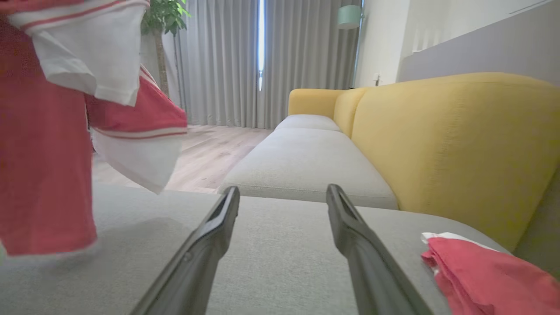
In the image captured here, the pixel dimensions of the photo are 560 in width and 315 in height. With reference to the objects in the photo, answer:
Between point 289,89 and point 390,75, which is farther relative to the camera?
point 289,89

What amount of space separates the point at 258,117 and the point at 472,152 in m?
3.533

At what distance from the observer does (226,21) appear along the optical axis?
11.078 ft

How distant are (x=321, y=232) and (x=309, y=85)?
3552mm

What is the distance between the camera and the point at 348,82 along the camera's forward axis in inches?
135.49

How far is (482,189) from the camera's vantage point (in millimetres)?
514

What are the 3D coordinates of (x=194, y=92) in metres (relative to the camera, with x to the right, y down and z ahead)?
(-1.506, -1.459, 3.794)

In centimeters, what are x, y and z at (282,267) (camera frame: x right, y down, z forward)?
(0.3, 12.1, 28.1)

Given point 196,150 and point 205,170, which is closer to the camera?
point 205,170

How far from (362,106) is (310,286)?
4.446 ft

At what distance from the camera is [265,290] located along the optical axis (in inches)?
9.79

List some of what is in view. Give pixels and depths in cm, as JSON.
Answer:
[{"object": "garment", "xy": [43, 175], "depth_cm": 22.2}, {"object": "yellow backrest", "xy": [459, 144], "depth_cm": 50.2}]

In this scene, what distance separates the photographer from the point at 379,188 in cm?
66.6

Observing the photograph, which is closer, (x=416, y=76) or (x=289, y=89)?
(x=416, y=76)

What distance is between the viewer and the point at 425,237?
308 mm

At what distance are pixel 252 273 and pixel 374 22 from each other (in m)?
2.979

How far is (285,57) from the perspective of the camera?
3439mm

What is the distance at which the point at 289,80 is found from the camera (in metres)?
3.539
